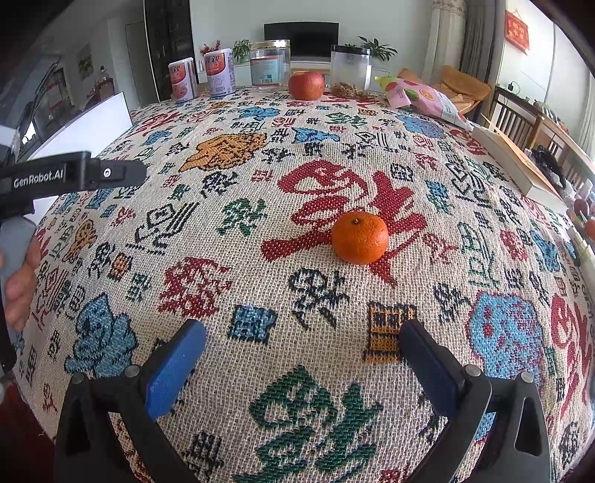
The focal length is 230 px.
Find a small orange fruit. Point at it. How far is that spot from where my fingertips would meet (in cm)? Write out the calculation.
Where the fingertips would meet: at (302, 318), depth ~ 12.9 cm
Small orange fruit: at (360, 233), depth ~ 12.1 cm
Ahead = object depth - fingertip depth = 12.1 - 12.9 = -0.8 cm
Right of the fingertips ~ 3.1 cm
Down from the fingertips ~ -4.8 cm
Straight-line distance = sqrt(ahead**2 + right**2 + down**2) = sqrt((-0.8)**2 + 3.1**2 + (-4.8)**2) = 5.8 cm
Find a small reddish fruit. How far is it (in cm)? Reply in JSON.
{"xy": [306, 86], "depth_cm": 32.5}
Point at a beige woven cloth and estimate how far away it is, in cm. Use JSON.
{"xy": [300, 388], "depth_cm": 9.4}
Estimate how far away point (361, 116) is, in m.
0.30
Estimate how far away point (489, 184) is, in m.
0.21
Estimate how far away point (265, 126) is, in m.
0.27
